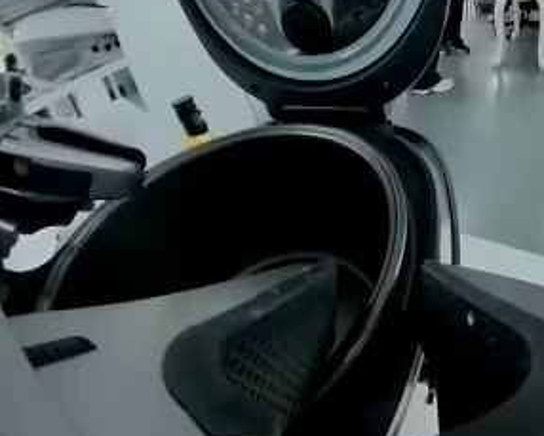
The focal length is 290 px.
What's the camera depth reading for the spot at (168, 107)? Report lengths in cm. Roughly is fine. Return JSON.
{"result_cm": 77}

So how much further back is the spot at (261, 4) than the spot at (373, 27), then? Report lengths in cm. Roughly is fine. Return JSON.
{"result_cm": 4}

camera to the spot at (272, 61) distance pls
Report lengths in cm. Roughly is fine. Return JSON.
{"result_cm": 24}

